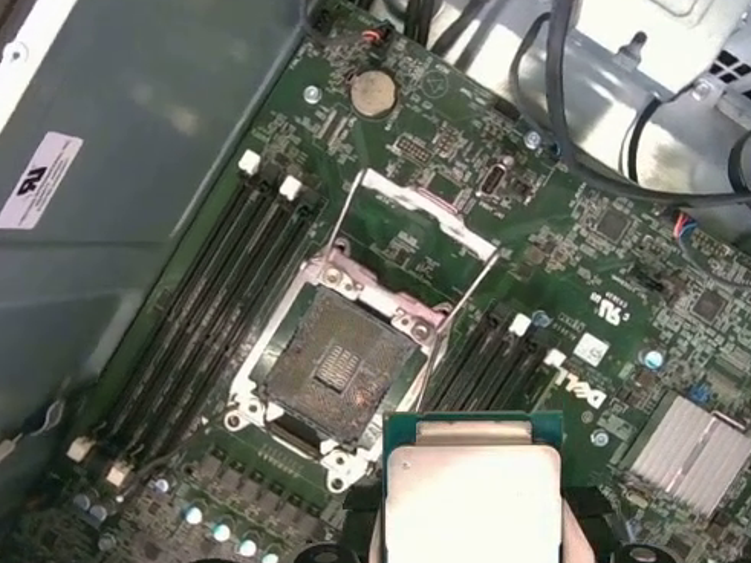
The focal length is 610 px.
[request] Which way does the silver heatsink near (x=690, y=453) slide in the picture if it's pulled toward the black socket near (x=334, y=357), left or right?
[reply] Left.
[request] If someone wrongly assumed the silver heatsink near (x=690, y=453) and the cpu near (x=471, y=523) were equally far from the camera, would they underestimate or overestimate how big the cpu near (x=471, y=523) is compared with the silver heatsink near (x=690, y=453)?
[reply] Overestimate.
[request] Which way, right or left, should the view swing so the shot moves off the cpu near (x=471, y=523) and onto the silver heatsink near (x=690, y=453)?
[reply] Right.
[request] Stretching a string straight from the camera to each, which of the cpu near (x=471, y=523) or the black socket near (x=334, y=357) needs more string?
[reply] The black socket.
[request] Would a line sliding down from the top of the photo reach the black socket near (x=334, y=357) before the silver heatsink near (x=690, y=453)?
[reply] Yes.
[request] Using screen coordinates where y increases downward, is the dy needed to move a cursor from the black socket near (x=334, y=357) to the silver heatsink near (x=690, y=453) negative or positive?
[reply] Positive.
